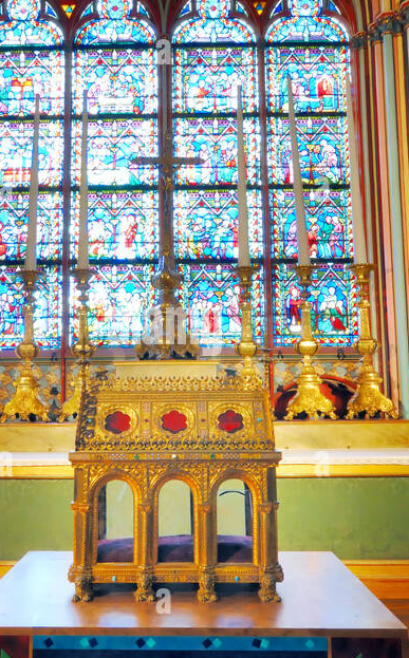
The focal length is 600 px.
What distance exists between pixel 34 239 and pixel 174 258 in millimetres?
3105

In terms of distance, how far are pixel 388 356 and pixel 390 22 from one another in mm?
3269

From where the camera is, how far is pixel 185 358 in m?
5.04

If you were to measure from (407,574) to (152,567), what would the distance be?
9.13 feet

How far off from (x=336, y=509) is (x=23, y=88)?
603 cm

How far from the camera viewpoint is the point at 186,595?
5.74ft

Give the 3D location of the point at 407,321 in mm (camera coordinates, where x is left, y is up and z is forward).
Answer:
(-1901, 40, 5835)

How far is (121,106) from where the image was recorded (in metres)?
7.26

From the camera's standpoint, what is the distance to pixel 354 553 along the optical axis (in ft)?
12.9

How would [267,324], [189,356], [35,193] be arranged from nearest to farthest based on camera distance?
[35,193]
[189,356]
[267,324]

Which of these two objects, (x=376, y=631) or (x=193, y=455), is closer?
(x=376, y=631)

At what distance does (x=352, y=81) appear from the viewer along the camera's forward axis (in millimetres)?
7185

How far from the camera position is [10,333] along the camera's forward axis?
21.8 feet

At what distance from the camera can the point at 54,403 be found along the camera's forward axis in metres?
6.27

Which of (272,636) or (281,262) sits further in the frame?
(281,262)

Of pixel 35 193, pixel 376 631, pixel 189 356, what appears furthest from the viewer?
pixel 189 356

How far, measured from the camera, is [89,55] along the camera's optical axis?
740 centimetres

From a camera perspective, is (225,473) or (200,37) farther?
(200,37)

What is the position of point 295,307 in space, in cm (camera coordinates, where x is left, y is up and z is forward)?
(-102, 21, 698)

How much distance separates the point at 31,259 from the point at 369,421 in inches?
109

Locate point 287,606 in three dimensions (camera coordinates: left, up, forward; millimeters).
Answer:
(-230, -784, 1635)

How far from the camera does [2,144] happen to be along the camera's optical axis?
7059mm

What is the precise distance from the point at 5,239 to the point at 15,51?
231cm
